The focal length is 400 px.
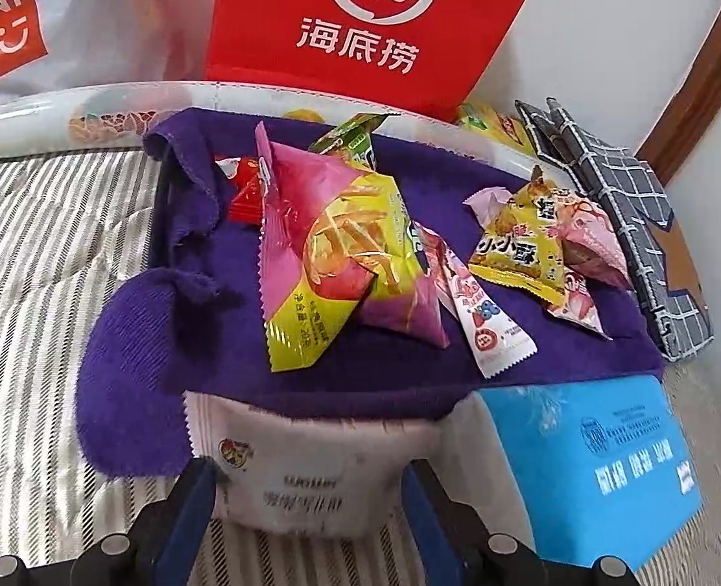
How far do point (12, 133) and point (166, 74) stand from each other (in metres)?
0.13

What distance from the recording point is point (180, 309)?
13.2 centimetres

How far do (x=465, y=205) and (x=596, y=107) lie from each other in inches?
15.63

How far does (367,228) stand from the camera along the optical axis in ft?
0.49

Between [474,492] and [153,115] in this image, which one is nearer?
[474,492]

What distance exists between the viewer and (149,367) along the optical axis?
10.5 centimetres

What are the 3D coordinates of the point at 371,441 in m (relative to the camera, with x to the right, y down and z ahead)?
(0.004, 0.045, 0.116)

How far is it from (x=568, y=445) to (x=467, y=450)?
3.7 centimetres

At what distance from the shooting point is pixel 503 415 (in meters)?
0.12

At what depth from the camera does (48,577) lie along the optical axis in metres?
0.05

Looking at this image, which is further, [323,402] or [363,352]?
[363,352]

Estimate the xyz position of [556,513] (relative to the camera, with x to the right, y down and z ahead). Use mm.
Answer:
(63, 63, 98)

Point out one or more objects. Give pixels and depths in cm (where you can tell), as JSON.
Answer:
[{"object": "red paper bag", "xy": [380, 5]}, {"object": "soft blue tissue pack", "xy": [606, 467], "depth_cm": 11.6}, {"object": "fuzzy purple towel", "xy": [160, 330], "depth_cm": 11.5}, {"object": "flat white packet", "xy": [308, 467], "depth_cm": 11.1}]

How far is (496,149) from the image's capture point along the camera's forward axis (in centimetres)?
32.7

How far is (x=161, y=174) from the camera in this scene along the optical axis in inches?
6.84

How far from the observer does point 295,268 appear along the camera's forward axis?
0.15 meters

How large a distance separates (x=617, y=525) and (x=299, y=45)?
0.34 meters

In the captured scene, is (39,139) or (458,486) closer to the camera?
(458,486)
